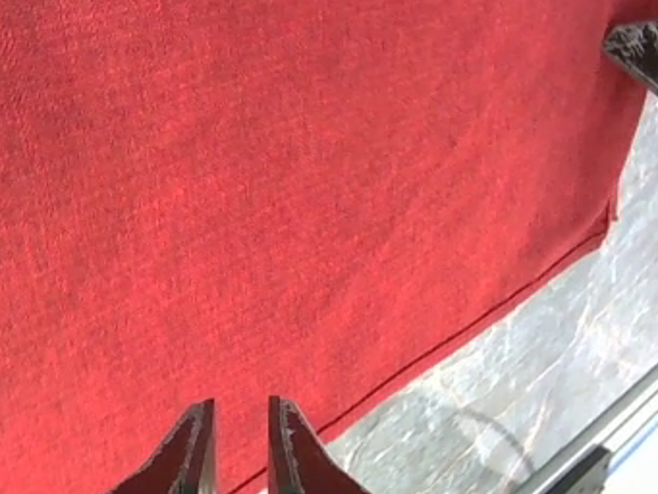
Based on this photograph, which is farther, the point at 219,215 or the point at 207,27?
the point at 219,215

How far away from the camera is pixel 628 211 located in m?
0.499

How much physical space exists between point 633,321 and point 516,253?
0.760 ft

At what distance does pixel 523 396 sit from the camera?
0.466 metres

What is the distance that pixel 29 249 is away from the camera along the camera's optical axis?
0.614ft

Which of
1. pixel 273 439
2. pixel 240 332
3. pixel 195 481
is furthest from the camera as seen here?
pixel 240 332

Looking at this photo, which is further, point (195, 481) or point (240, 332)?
point (240, 332)

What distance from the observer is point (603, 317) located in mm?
530

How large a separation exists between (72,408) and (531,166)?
0.844 ft

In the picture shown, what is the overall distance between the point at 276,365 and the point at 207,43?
11.9cm

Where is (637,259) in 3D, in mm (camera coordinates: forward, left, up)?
(543, -210, -10)

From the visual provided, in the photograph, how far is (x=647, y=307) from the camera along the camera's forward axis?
0.597 meters

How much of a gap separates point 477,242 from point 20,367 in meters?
0.231

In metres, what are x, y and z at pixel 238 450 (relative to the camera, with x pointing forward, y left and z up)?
(0.273, 0.034, -0.075)

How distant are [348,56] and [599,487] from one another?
1.607ft

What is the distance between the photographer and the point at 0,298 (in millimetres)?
184

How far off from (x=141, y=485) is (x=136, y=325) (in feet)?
0.426

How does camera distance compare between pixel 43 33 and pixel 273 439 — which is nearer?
pixel 273 439

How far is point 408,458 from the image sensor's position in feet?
1.239

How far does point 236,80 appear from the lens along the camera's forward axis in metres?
0.225

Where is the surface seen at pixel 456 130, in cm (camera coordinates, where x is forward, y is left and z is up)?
(32.2, -5.1, 4.7)

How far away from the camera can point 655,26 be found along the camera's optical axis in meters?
0.381

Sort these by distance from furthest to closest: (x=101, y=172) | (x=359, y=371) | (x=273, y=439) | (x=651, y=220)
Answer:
1. (x=651, y=220)
2. (x=359, y=371)
3. (x=101, y=172)
4. (x=273, y=439)
